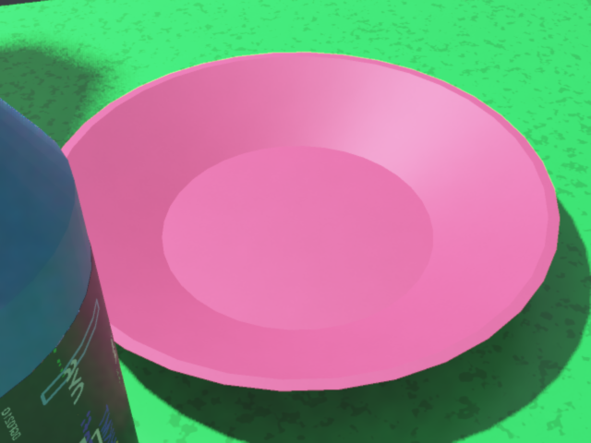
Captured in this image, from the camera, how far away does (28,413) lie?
4.13 inches

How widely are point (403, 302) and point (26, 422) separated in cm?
12.4

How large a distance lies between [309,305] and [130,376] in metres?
0.05

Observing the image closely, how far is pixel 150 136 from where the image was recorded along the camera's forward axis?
252 millimetres

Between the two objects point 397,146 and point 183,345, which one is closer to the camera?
point 183,345

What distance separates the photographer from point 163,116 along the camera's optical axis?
25.8cm

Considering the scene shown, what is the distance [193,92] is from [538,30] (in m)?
0.16

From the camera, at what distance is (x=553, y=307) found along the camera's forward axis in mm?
216

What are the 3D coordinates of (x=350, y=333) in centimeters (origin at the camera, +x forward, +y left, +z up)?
(20.0, -1.4, -2.9)

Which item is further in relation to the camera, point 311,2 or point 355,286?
point 311,2

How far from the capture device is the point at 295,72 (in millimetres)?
273

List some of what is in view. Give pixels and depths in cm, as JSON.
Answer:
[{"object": "plate", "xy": [309, 220], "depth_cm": 23.7}]

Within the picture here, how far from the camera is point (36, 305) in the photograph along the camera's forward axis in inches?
3.89

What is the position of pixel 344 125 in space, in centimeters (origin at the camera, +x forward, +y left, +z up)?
(26.6, -1.7, 3.3)

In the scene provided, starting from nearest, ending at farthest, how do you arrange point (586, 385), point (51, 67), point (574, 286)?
point (586, 385), point (574, 286), point (51, 67)

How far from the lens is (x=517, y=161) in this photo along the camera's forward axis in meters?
0.23

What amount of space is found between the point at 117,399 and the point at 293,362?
0.190 feet

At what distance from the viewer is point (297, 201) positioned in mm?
243
